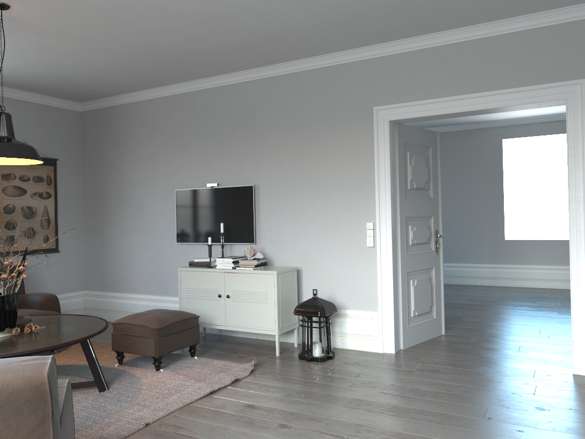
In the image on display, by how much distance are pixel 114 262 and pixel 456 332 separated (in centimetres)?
407

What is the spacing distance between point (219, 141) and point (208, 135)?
6.8 inches

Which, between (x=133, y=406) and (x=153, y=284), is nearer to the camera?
(x=133, y=406)

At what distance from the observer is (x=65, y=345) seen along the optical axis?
314cm

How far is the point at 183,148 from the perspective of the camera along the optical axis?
5.68 m

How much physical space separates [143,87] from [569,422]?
199 inches

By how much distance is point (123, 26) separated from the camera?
3.91 meters

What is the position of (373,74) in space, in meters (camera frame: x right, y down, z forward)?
(0.74, -1.28, 4.58)

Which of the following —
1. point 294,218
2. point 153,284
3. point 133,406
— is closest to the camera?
point 133,406

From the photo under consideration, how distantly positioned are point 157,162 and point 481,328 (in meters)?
4.04

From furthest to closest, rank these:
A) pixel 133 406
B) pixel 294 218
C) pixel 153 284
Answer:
pixel 153 284 → pixel 294 218 → pixel 133 406

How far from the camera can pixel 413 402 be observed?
3.32 metres

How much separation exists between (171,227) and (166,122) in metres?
1.20

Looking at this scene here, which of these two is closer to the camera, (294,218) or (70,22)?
(70,22)

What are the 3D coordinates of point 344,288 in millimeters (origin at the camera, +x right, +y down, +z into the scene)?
(489, 675, 4739)

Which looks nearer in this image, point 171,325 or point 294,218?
point 171,325

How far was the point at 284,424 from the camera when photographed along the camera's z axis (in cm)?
301

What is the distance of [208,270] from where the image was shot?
4.86 m

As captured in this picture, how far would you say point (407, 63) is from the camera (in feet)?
14.5

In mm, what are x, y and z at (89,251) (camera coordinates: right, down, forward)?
(-2591, 446, 6463)

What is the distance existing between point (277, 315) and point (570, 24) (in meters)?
3.29

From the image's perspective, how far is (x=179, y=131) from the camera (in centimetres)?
570

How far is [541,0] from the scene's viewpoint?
11.9ft
